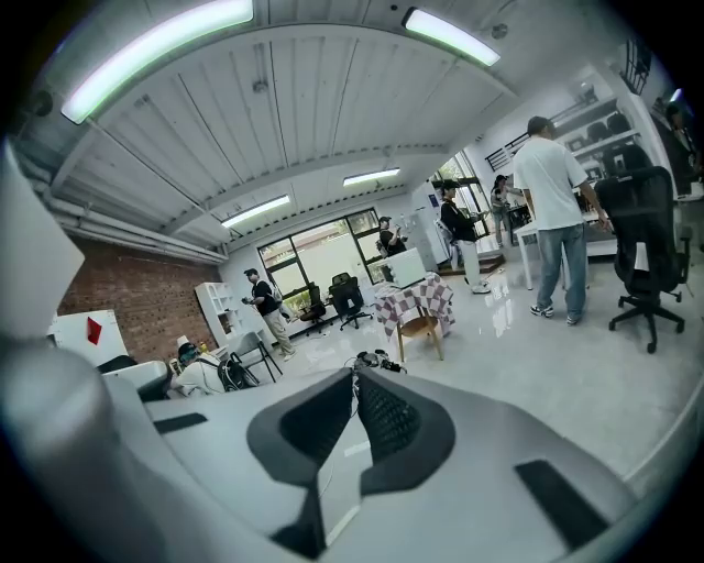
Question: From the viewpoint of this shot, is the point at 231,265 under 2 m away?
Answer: no

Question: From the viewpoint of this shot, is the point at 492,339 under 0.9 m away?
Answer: no

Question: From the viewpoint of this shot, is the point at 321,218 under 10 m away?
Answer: yes

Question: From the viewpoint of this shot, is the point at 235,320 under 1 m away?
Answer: no

